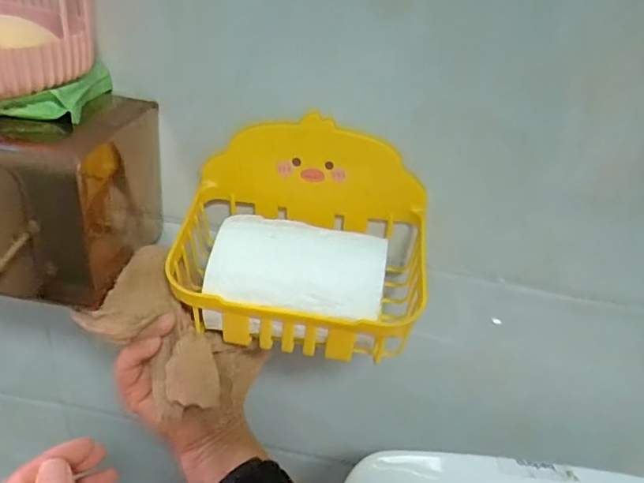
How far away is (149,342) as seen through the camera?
15.15 inches

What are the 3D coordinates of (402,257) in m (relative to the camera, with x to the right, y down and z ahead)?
(0.069, 0.014, 0.444)

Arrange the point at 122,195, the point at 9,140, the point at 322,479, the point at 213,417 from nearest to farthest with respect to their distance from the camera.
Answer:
the point at 9,140, the point at 213,417, the point at 122,195, the point at 322,479

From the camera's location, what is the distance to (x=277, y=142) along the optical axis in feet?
1.314

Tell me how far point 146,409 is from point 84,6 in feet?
0.934

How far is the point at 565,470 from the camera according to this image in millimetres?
459

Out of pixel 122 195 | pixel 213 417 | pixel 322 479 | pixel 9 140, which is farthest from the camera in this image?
pixel 322 479

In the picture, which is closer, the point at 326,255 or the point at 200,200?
the point at 326,255

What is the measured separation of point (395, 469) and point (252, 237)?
0.840 ft

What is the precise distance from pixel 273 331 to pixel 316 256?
0.063 meters

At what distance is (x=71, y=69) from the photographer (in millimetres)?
337

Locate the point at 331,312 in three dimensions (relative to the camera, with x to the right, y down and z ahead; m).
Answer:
(0.007, 0.048, 0.350)

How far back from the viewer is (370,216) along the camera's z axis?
42.3 cm

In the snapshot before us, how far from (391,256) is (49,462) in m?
0.290

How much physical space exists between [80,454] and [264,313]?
14.9 centimetres

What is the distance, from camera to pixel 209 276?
0.358 meters

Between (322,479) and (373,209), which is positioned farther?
(322,479)

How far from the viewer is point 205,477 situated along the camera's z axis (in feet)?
1.253

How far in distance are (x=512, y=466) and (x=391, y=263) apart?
212 mm

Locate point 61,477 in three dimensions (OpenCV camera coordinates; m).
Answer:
(-0.154, 0.139, 0.306)

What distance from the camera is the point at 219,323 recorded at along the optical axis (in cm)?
37.3

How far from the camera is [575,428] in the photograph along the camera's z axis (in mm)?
594

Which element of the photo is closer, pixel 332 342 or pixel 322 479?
pixel 332 342
